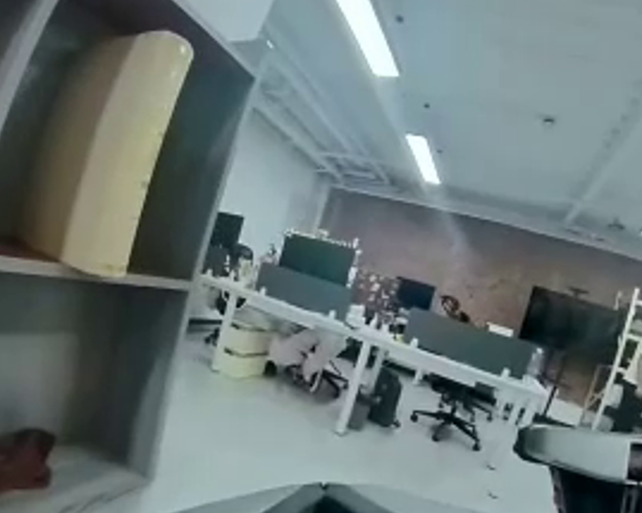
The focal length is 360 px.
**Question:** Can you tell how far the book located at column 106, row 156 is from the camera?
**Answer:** 292 mm

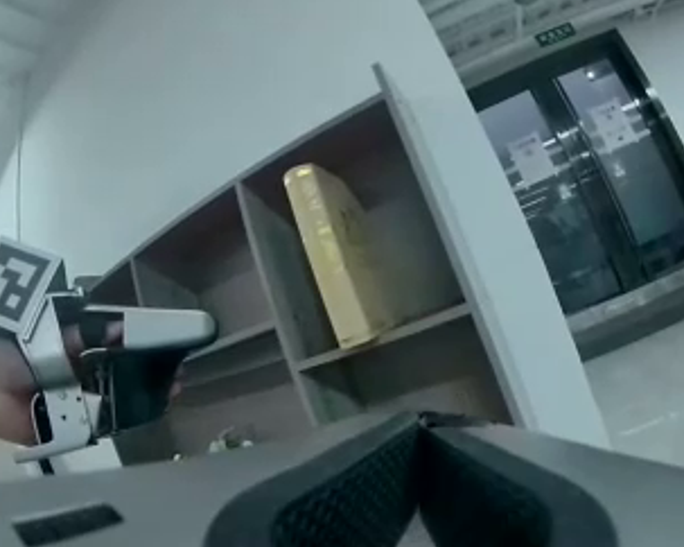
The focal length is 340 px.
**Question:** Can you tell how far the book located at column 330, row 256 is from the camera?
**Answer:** 403 mm

